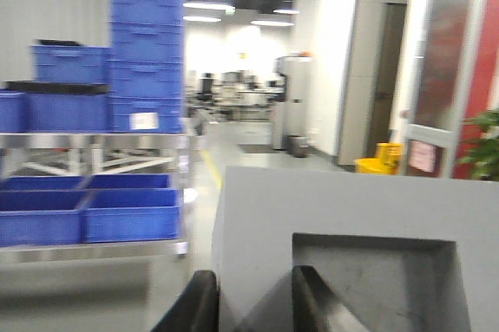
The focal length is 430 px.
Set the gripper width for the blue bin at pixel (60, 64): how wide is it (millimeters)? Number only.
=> 154
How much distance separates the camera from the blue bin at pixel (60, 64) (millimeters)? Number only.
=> 1889
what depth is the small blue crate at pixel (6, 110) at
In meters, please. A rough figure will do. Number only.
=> 1.75
